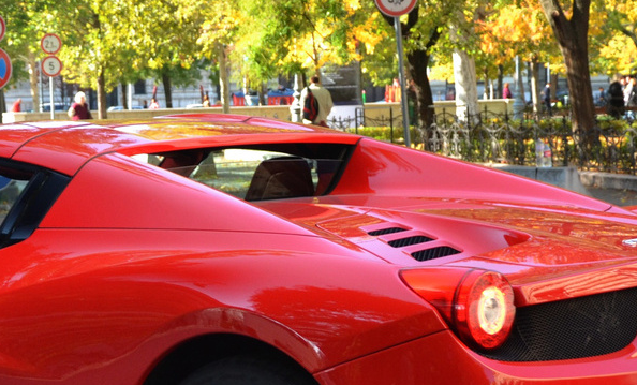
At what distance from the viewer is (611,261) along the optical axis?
138 inches

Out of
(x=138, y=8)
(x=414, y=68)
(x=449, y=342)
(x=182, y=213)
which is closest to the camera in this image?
(x=449, y=342)

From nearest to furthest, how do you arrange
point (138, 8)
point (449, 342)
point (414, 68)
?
1. point (449, 342)
2. point (414, 68)
3. point (138, 8)

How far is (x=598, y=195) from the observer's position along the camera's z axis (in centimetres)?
2369

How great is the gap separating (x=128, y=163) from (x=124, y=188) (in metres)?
0.11

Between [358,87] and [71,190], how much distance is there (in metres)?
65.3

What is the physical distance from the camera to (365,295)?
3.31 metres

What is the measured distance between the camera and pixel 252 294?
3.48 m

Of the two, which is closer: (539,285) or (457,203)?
(539,285)

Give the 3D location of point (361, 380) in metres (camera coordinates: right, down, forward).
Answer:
(0.09, 0.40, 3.26)

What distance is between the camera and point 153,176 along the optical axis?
396 centimetres

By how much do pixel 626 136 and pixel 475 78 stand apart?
2270 centimetres

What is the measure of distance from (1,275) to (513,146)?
25368 millimetres

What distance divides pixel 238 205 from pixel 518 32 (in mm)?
43987

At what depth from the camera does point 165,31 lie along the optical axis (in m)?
49.7

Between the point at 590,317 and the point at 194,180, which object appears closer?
the point at 590,317

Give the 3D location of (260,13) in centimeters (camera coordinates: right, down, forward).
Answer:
(-131, -396, 3455)

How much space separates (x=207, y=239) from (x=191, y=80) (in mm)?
77044

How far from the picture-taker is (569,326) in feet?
10.9

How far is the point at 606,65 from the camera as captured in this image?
2911 inches

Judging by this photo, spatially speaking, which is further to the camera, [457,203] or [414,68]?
[414,68]

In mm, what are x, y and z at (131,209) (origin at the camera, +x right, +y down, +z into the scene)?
(-475, 43, 3902)

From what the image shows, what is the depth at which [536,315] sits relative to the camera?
129 inches
